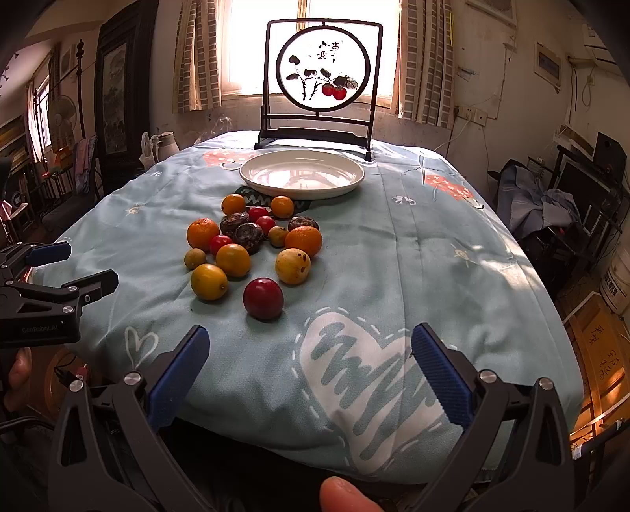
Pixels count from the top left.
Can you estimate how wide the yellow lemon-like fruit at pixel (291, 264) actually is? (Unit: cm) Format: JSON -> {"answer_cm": 3.7}
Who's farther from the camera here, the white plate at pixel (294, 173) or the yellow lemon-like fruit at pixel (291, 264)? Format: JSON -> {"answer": "white plate"}
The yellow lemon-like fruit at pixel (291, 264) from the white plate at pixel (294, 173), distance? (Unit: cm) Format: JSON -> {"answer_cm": 32.2}
